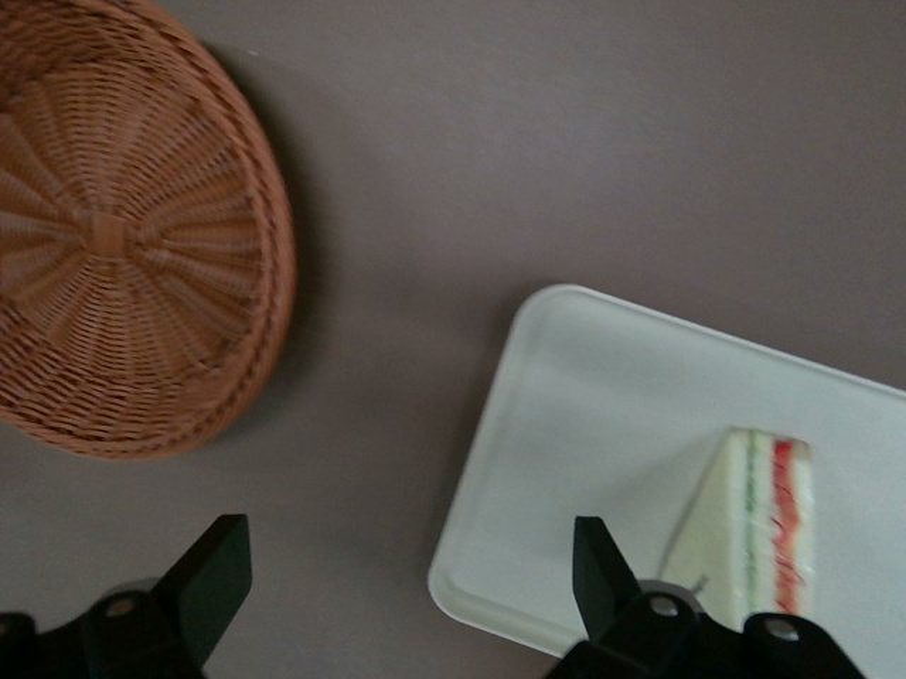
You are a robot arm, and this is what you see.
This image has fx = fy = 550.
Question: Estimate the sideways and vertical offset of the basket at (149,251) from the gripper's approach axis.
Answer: left: 195 mm, up: 82 mm

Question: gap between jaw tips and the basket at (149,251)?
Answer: 309 mm

